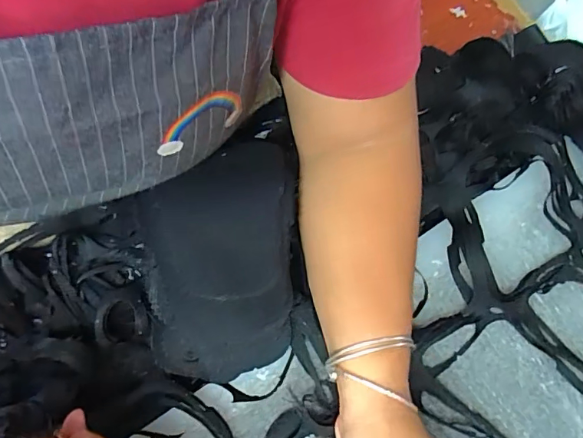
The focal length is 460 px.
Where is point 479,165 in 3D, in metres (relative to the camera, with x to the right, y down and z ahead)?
(0.166, -0.047, 0.421)

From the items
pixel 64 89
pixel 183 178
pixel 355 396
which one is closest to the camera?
pixel 64 89

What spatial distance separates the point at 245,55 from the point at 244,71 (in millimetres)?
12

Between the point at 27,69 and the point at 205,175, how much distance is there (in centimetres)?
16.0

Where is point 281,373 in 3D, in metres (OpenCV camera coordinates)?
(-0.008, 0.121, 0.361)

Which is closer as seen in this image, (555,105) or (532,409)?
(532,409)

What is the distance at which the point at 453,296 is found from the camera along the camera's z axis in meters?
0.40

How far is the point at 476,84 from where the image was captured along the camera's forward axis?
452 millimetres

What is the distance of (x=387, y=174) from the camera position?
1.130 ft

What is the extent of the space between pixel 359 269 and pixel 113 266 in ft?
0.65

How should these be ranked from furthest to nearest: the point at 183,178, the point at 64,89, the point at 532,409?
1. the point at 532,409
2. the point at 183,178
3. the point at 64,89

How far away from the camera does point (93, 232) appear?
377 mm

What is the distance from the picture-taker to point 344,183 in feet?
1.14

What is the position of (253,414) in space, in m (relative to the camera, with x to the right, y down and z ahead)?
(-0.029, 0.150, 0.352)

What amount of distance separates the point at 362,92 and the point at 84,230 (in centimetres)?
24.7

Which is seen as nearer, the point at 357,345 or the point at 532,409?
the point at 357,345

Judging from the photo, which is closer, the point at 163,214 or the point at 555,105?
the point at 163,214

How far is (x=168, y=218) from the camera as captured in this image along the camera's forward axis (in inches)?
13.01

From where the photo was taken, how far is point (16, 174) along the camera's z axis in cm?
24.5

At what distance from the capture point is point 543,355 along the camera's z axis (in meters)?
0.39

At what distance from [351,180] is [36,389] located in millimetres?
288

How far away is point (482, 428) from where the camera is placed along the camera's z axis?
359 millimetres

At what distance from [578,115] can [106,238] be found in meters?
0.45
